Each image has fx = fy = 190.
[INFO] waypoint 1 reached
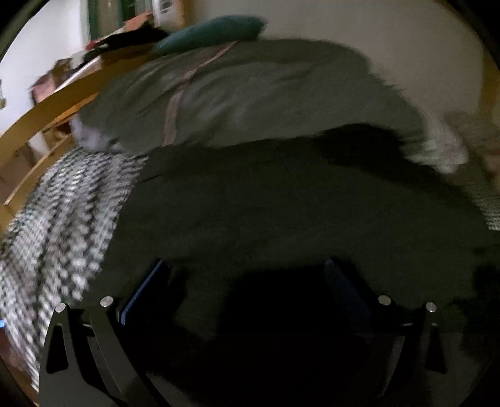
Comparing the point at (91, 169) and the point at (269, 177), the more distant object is the point at (91, 169).
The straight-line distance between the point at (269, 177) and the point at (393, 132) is 23 cm.
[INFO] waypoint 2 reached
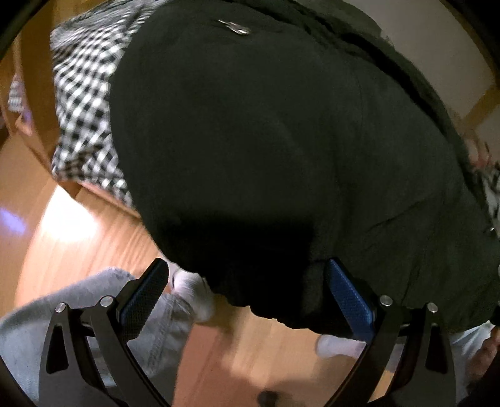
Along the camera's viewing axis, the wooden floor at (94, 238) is 47 cm out.
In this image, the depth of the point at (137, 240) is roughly 51 cm.
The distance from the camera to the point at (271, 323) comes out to 51 cm.
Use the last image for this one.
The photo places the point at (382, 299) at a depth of 6 cm.
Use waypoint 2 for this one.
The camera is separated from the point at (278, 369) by 44 cm.
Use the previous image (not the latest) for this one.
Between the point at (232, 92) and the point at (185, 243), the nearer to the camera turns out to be the point at (185, 243).
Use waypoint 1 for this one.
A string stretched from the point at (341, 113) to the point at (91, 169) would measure 48 cm.
